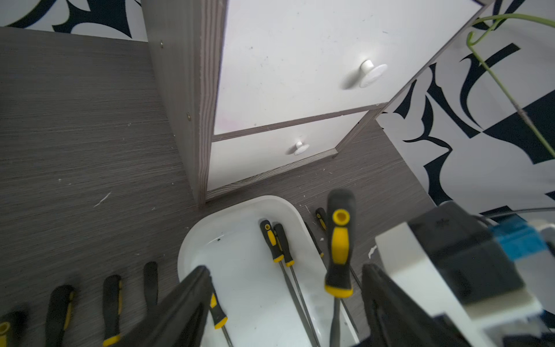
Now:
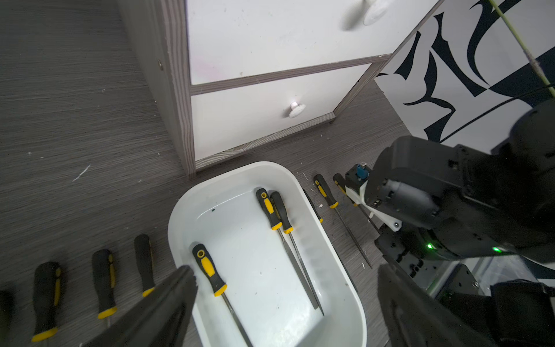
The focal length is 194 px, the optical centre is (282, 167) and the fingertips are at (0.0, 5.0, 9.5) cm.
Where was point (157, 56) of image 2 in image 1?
[187, 110]
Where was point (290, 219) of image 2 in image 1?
[292, 252]
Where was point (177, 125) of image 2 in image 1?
[195, 163]
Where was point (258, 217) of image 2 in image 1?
[261, 249]
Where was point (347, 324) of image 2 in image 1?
out of view
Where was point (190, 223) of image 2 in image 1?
[197, 252]
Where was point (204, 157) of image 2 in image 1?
[214, 188]
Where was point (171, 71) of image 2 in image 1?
[199, 126]
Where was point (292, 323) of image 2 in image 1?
out of view
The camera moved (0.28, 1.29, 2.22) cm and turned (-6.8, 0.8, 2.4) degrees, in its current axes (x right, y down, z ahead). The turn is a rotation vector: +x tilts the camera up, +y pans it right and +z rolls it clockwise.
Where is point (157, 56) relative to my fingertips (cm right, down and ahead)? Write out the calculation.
Match in image 1: (187, 110)
Lens distortion: small, but non-square pixels can throw off triangulation
Estimated depth ≈ 14.7 cm
Right of the camera ≈ -9.5 cm
Down from the camera ≈ -7.8 cm
From the fingertips = (right, down, depth) − fingertips = (-9.5, -7.8, 14.7) − (0.0, 5.0, 9.5) = (-9.5, -12.8, 5.2) cm
Between the fingers? no
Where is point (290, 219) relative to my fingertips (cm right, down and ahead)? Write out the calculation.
Match in image 1: (292, 252)
Lens distortion: small
Corrected for the turn = (292, 252) rotated by (6.8, -0.8, -2.4) degrees = (292, 225)
Shift in y = 225 − 219 = 6 px, too small to triangulate
Estimated depth ≈ 29.3 cm
Right of the camera ≈ 1.3 cm
Down from the camera ≈ 7.4 cm
From the fingertips = (right, down, depth) − fingertips = (1.3, 7.4, 29.3) − (0.0, 5.0, 9.5) = (1.3, 2.4, 19.8) cm
Between the fingers? no
